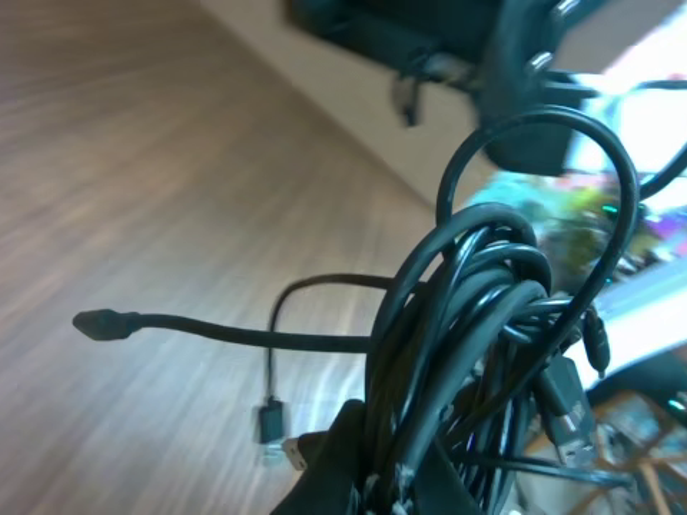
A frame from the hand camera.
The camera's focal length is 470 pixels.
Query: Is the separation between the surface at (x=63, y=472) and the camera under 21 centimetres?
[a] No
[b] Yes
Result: a
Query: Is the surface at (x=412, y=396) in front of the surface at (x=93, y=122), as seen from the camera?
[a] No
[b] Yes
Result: b
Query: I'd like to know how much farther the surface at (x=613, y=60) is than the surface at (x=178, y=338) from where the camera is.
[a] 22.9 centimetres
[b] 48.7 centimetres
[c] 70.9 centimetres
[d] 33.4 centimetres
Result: d
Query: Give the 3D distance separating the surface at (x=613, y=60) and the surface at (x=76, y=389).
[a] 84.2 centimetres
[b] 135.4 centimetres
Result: a
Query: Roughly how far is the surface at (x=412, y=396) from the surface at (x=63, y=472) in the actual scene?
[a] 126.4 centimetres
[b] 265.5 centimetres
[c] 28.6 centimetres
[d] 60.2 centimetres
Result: c
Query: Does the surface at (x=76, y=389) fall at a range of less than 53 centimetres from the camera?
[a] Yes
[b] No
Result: a
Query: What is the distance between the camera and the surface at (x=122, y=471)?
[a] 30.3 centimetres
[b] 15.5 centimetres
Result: a
